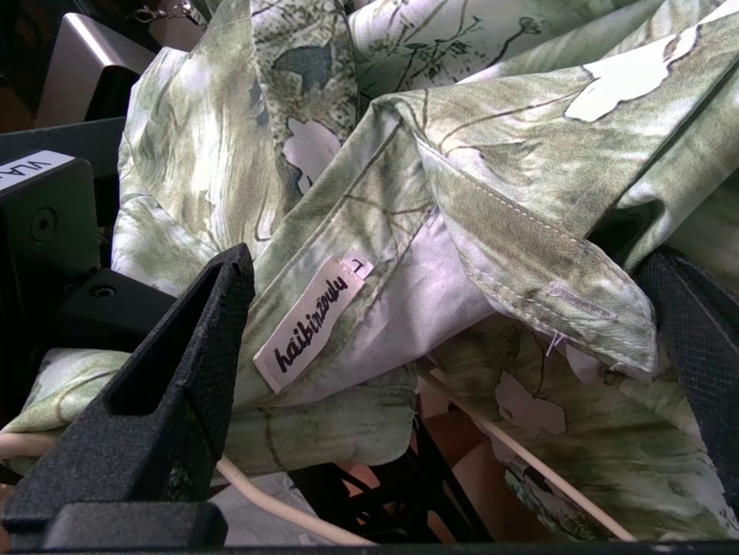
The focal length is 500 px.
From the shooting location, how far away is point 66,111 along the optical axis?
44.9 centimetres

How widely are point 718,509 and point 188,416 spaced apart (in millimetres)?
231

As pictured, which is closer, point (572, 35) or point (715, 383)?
point (715, 383)

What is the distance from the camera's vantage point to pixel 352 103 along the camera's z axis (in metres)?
0.200

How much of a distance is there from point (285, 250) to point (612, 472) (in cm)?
19.9

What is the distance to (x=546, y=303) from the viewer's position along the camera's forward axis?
0.118 meters

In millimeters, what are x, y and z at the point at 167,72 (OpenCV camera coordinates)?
(-105, -107, 268)

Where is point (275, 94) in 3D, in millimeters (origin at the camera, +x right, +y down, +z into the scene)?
(-35, -68, 188)

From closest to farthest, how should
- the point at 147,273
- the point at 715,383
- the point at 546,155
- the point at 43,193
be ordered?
the point at 715,383 < the point at 546,155 < the point at 43,193 < the point at 147,273

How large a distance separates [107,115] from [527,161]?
1.359 ft

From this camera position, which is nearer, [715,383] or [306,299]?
[715,383]

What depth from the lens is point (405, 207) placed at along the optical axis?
0.162 metres

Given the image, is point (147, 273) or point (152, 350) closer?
point (152, 350)

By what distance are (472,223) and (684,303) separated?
0.055 meters

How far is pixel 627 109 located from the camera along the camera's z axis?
4.38 inches

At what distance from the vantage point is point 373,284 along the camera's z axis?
15.3cm

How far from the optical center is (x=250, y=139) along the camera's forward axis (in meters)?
0.202

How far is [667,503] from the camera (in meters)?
0.222

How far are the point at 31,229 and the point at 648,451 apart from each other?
0.827ft

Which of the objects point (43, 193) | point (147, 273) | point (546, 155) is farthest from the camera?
point (147, 273)

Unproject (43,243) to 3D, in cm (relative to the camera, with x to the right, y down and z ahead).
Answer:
(-9.4, -1.0, 15.1)

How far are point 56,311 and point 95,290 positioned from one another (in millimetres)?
13

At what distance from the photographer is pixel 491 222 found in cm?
12.5
